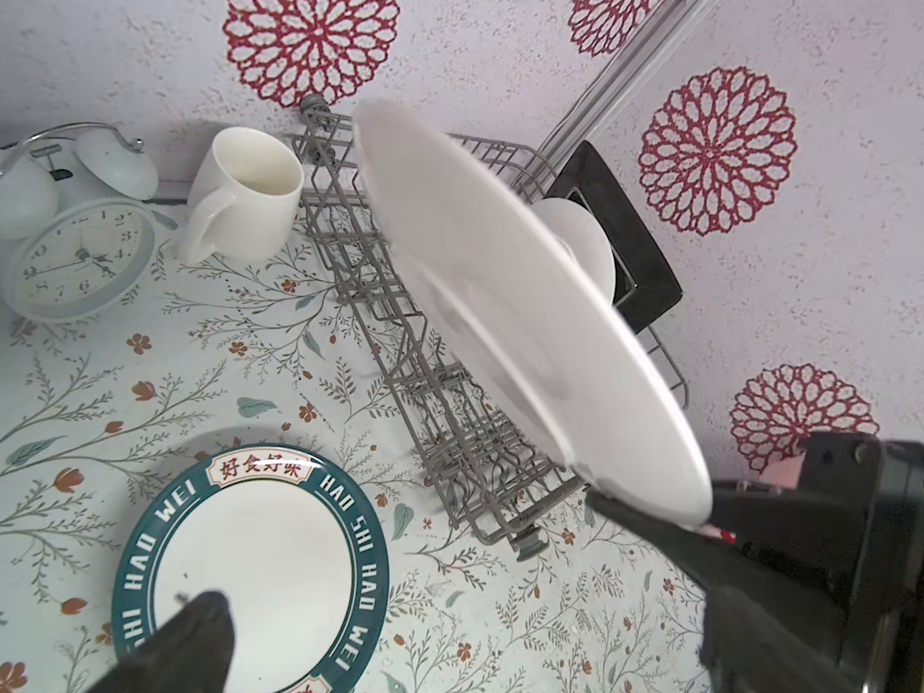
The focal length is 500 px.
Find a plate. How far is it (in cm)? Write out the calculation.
Location: (263, 527)
Opposite edges: (158, 495), (356, 681)
Size in the image = √((356 − 158)² + (681 − 495)²) = 272 px
Physical size ≈ 17.7 cm
Depth = focal length × physical size ÷ size in the image = 500 × 17.7 ÷ 272 = 32.5 cm
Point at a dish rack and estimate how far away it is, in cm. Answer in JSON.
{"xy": [499, 483], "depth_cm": 51.6}
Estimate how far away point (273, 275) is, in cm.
48.7
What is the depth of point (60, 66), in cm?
37.2
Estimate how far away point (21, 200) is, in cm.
26.8
